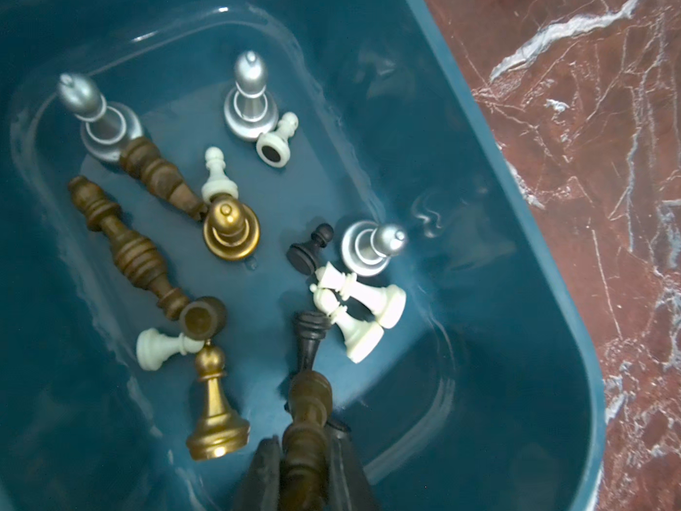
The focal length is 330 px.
Operator: If I'm looking through this camera, how far away is the box at x=494, y=178?
Robot: ~118 millimetres
Operator: How far apart are the box at x=494, y=178 and the spot at pixel x=166, y=224 in real space, point to point?
Robot: ~132 millimetres
Operator: From the camera's viewpoint, is the spot at pixel x=358, y=161 closer in than the spot at pixel x=142, y=415? (Y/N)
Robot: N
Operator: Judge whether the spot at pixel x=166, y=224 lies more than 300 millimetres away from the camera. (Y/N)
Robot: N
